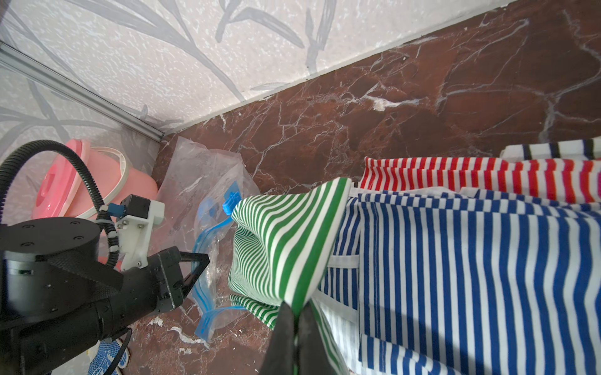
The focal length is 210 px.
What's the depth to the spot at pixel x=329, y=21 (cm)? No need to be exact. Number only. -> 36
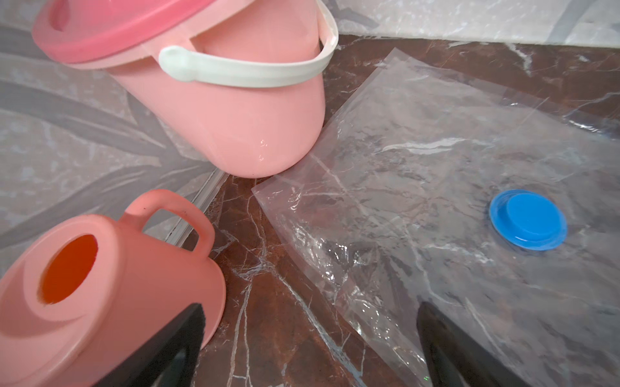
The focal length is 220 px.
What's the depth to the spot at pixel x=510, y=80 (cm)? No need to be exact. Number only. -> 26
